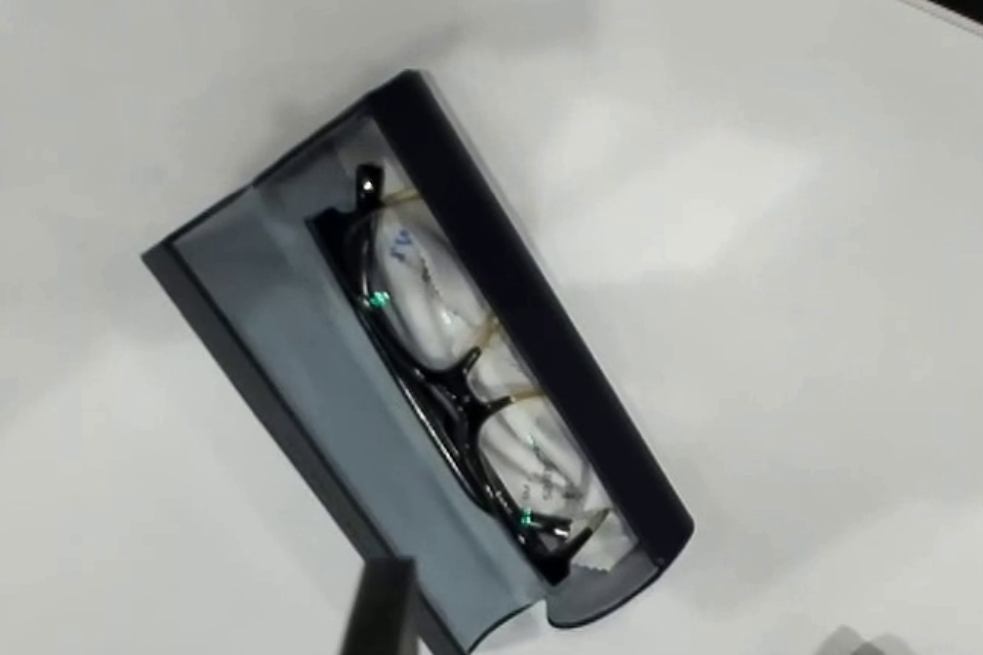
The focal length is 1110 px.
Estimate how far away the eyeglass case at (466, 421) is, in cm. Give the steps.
True size ≈ 16.7 cm
Edges: (280, 161), (605, 614)
Size in pixels = √((605 - 280)² + (614 - 161)²) = 558 px
Depth = focal length · true size / size in pixels = 1110 · 16.7 / 558 = 33.2 cm
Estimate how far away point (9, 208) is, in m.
0.32
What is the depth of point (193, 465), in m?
0.35
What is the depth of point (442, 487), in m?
0.35
